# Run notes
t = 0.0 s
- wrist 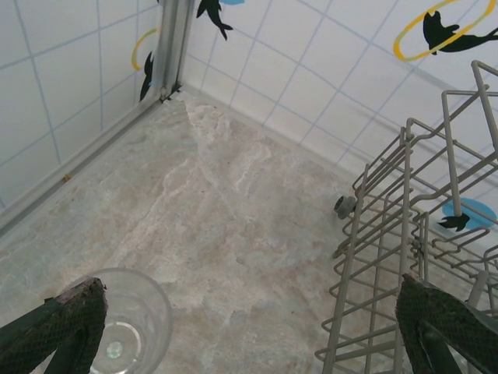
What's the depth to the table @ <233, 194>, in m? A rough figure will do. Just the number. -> 0.42
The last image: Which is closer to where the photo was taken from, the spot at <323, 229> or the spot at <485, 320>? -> spot at <485, 320>
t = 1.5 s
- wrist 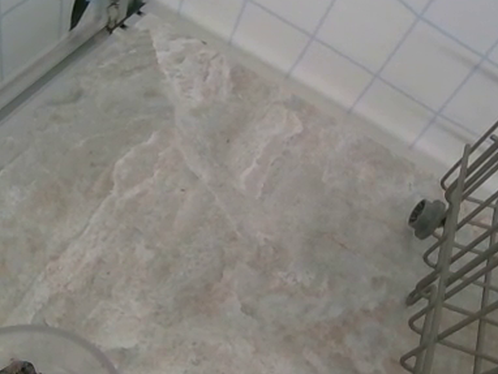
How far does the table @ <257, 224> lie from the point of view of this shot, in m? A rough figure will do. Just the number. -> 0.39
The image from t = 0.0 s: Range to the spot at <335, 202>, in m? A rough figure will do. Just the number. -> 0.47
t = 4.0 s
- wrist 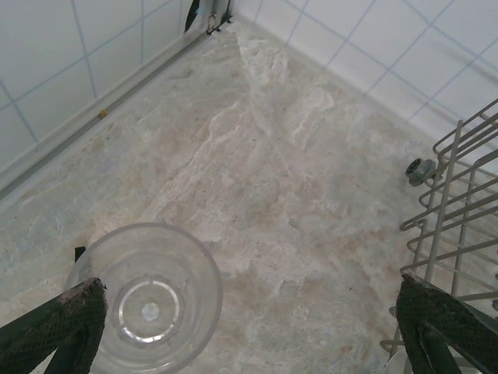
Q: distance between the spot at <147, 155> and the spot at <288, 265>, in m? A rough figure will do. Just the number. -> 0.18
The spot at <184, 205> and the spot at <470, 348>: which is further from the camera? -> spot at <184, 205>
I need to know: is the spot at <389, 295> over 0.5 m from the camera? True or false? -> false
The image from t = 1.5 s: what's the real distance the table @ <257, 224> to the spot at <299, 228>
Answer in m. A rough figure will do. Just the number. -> 0.03
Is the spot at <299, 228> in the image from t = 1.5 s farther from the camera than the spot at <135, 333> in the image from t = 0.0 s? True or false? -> true
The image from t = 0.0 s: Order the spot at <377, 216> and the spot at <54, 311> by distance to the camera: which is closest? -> spot at <54, 311>
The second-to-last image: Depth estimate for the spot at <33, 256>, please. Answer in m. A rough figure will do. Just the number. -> 0.33
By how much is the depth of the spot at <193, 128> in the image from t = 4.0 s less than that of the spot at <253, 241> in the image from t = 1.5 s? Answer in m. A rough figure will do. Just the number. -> 0.05
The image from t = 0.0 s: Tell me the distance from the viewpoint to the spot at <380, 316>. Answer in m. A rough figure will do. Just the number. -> 0.37
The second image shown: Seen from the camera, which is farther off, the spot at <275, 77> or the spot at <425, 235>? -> spot at <275, 77>
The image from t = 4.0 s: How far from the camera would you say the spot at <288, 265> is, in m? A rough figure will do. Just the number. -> 0.29
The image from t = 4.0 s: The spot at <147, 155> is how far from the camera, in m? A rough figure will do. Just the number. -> 0.30
